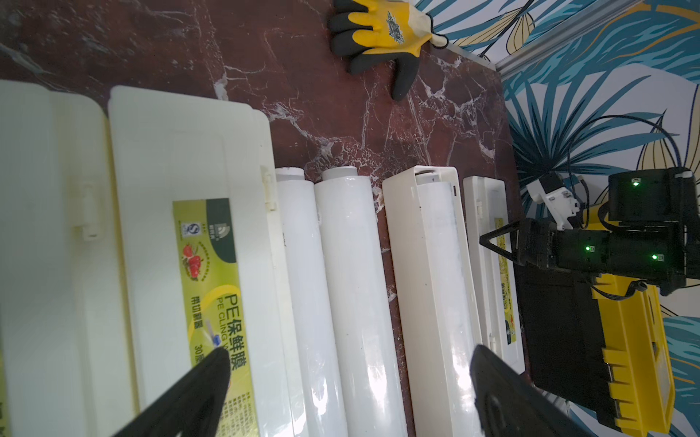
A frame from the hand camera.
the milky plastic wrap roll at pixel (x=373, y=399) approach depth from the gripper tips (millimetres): 78
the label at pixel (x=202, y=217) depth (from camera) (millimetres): 148
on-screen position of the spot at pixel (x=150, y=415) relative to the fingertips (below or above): below
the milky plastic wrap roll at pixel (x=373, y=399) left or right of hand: right
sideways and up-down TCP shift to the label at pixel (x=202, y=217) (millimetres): left by 88 / up by 21
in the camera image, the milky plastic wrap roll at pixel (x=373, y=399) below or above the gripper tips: below
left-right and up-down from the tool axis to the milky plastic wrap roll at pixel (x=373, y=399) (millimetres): right by 24 / down by 173
